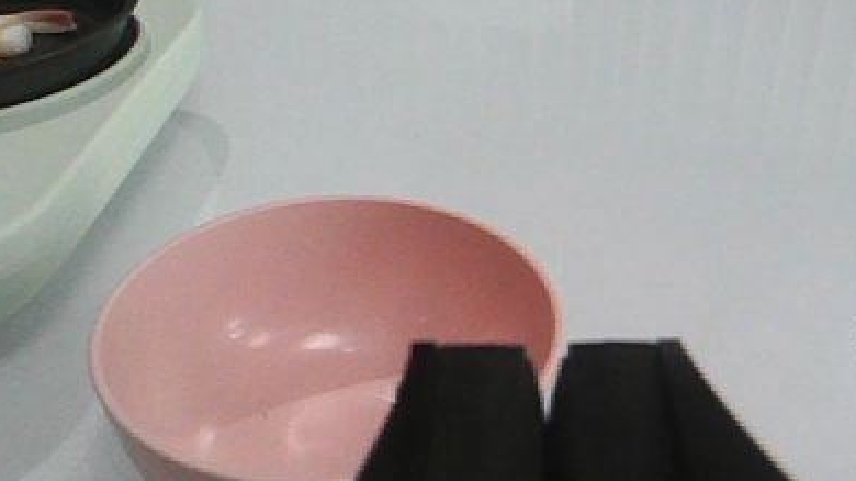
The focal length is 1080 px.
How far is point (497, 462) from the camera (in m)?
0.090
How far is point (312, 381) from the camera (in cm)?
36.3
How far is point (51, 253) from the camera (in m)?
0.374
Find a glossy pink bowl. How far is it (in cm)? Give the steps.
Position in the image: (325, 356)
Edges: (137, 463), (487, 228)
Span in pixels = sqrt((487 - 137)^2 + (463 - 228)^2) = 422 px
Actual span: about 13.0 cm
Distance from the camera = focal length * actual span / span in pixels = 1080 * 13.0 / 422 = 33.3 cm
